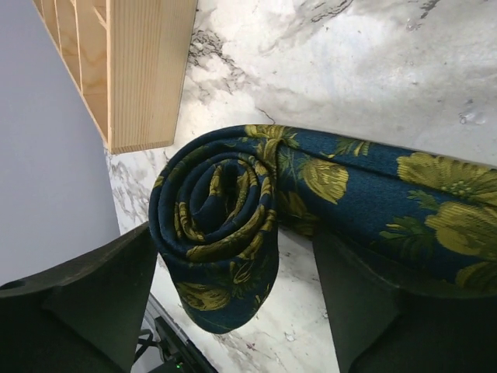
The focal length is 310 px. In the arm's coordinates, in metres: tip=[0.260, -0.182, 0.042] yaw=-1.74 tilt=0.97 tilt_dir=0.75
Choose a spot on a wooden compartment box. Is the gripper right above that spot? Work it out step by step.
Wooden compartment box: pixel (123, 48)
Going straight down, the gripper lands at: (286, 210)
Gap right in the image ~ -0.101 m
Gap up in the image ~ 0.088 m
Image right, in the arm's axes = (cos(yaw), sin(yaw)) = (cos(-1.74), sin(-1.74)) = (-0.168, -0.986)
Image up, in the arm's axes = (-sin(yaw), cos(yaw)) = (0.986, -0.168)
Move = gap right * image right + gap up * image up = -0.101 * (-0.168, -0.986) + 0.088 * (0.986, -0.168) = (0.104, 0.085) m
Goal = tip + move = (0.260, -0.182) + (0.104, 0.085) = (0.364, -0.097) m
Distance to move = sqrt(0.104**2 + 0.085**2) = 0.134 m
Lined up (within 0.02 m)? 0.134 >= 0.02, so no
